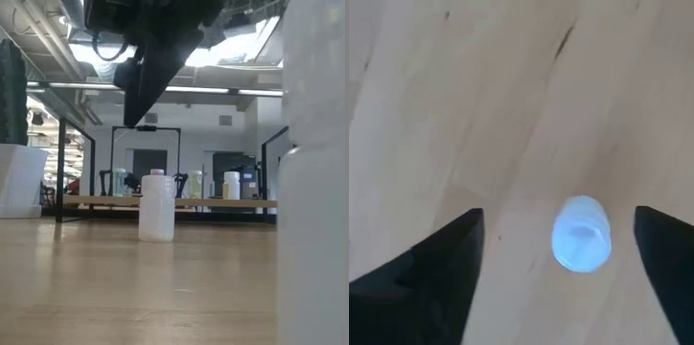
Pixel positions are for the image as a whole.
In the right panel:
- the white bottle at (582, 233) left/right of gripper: right
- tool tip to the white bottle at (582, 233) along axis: 1.7in
